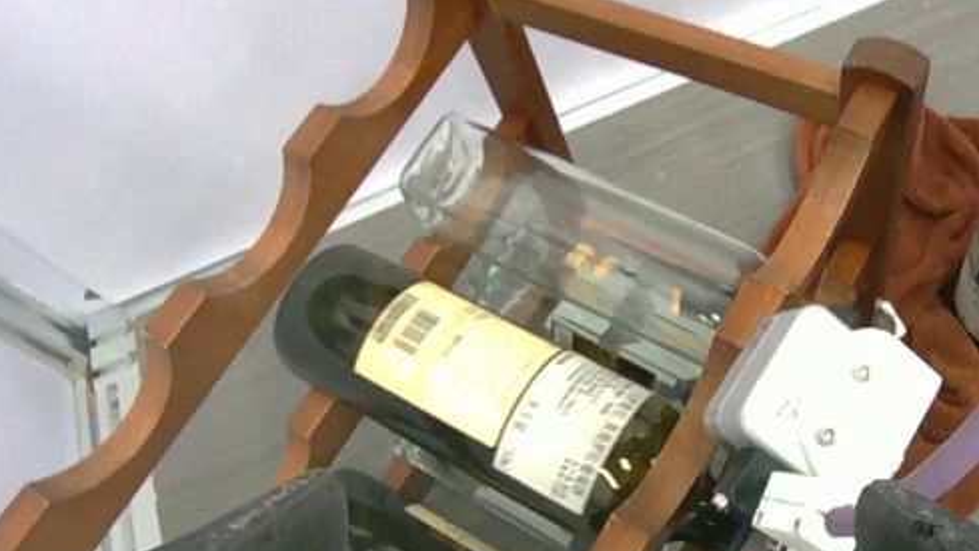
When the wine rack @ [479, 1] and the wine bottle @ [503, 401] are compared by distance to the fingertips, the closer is the wine bottle.
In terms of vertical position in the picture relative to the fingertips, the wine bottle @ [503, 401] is further up.
